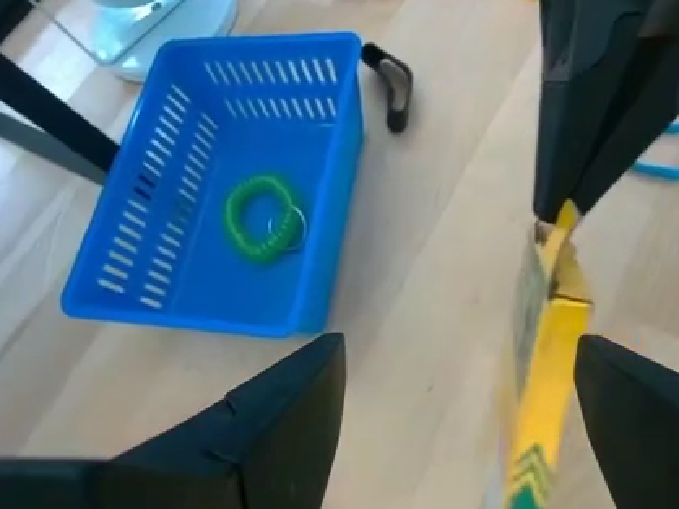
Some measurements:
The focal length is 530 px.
Input: which way in the cam pic up or down so the jaws face the blue basket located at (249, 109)
A) down B) up
Output: B) up
